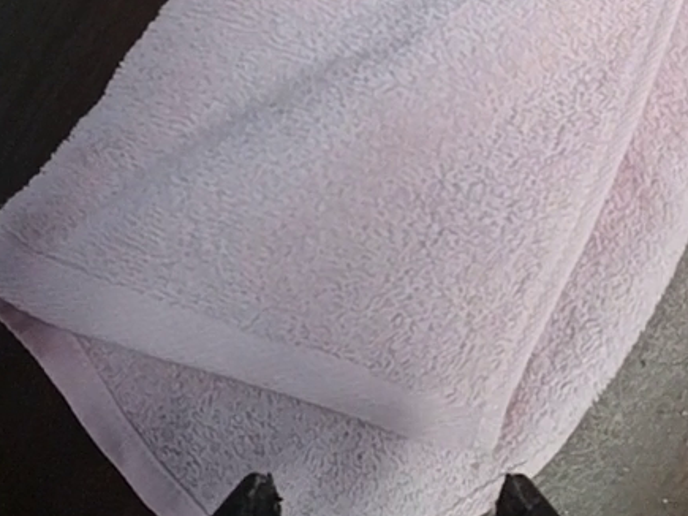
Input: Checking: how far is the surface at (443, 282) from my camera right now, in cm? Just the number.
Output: 13
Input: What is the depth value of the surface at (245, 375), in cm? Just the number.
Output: 14
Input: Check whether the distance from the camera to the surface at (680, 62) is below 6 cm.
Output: No.
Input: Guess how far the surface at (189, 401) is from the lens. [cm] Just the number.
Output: 14
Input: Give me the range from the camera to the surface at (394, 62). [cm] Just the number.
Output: 13
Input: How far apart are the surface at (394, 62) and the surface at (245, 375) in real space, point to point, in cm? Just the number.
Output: 9
